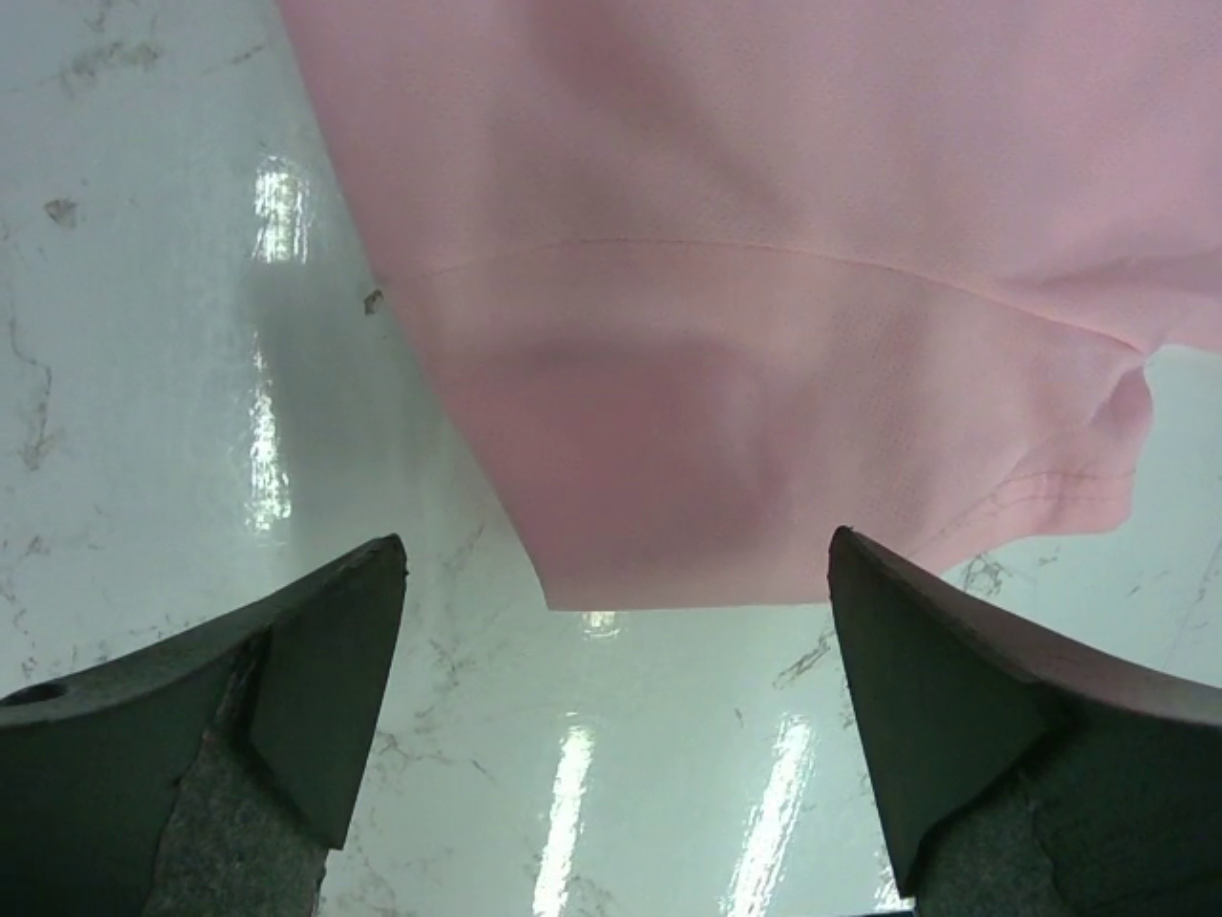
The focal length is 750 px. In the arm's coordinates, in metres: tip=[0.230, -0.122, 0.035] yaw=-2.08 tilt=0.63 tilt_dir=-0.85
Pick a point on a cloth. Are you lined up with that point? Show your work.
Cloth: pixel (749, 277)
Where the gripper would land if lowered vertically: (586, 509)
Error right in the image ~ 0.037 m
Error up in the image ~ 0.053 m
Image right, in the arm's axes = (cos(yaw), sin(yaw)) = (cos(-2.08), sin(-2.08)) = (-0.487, -0.873)
Image up, in the arm's axes = (-sin(yaw), cos(yaw)) = (0.873, -0.487)
Move = error right * image right + error up * image up = 0.037 * (-0.487, -0.873) + 0.053 * (0.873, -0.487) = (0.028, -0.058) m
Target = tip + move = (0.230, -0.122) + (0.028, -0.058) = (0.258, -0.180) m
Distance to move = sqrt(0.028**2 + (-0.058)**2) = 0.064 m
Lined up (within 0.02 m)? 0.064 >= 0.02, so no
